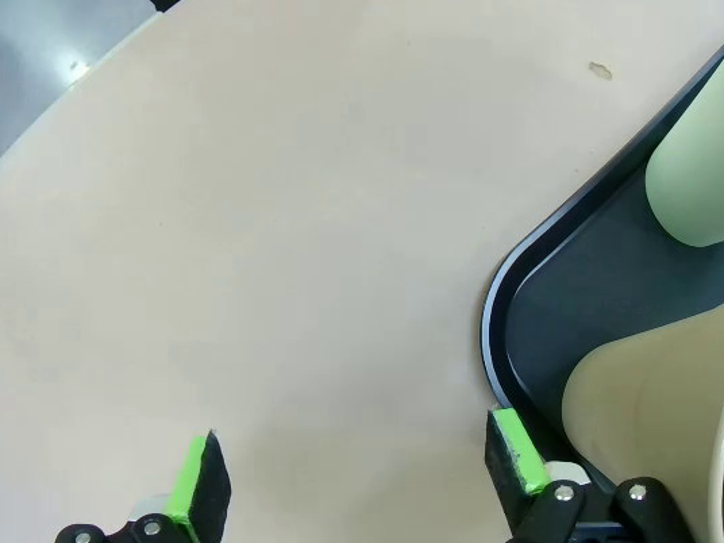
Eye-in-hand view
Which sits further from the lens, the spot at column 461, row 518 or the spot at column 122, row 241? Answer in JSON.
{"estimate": "spot at column 122, row 241"}
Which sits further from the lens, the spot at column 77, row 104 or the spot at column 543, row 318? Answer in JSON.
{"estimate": "spot at column 77, row 104"}
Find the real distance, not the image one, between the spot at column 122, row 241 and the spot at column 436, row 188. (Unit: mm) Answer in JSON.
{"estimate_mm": 183}
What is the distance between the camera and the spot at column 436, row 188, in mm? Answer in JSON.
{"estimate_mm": 251}
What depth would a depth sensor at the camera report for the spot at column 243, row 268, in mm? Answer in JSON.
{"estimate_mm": 255}
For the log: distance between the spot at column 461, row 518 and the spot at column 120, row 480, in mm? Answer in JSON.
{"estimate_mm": 191}
